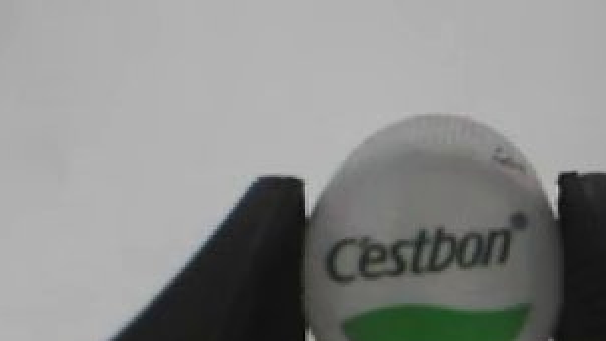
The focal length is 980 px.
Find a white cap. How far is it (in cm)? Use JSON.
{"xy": [433, 270], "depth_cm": 10.7}
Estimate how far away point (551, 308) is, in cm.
11.0
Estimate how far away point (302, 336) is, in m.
0.11
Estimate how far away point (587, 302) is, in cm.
10.0
